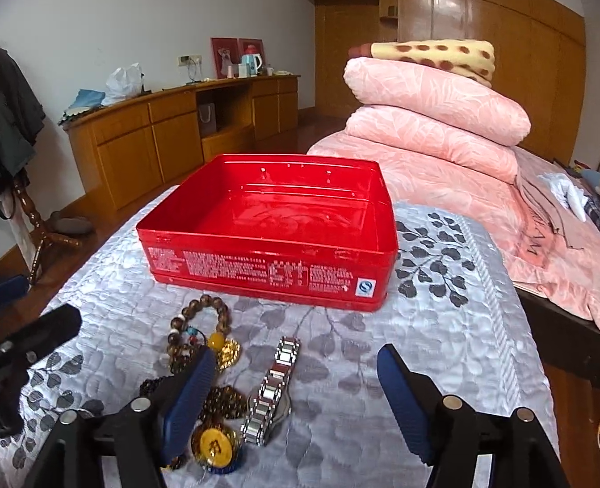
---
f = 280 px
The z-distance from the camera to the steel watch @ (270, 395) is 6.5 inches.
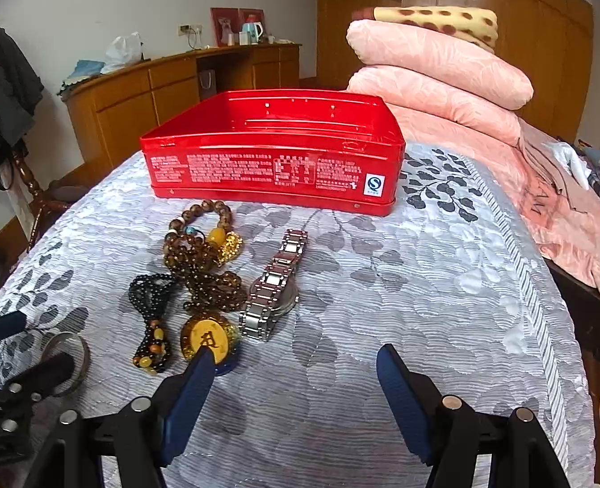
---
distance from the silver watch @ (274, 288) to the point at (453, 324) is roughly 4.6 inches
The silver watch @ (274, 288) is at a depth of 6.3 inches.
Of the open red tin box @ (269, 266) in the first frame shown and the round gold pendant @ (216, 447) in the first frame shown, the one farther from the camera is the open red tin box.
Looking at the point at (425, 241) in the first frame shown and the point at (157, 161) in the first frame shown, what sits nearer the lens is the point at (425, 241) in the first frame shown.
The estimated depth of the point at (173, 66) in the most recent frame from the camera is 51.7 inches.
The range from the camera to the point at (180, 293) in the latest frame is 6.7 inches.
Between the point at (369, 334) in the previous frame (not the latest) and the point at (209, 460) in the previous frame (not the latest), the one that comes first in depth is the point at (209, 460) in the previous frame (not the latest).
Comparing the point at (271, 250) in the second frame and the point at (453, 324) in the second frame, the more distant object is the point at (271, 250) in the second frame.
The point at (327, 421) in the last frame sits 4.4 inches from the camera.
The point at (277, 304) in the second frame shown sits 6.1 inches from the camera.
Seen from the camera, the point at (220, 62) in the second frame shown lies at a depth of 71.0 inches.
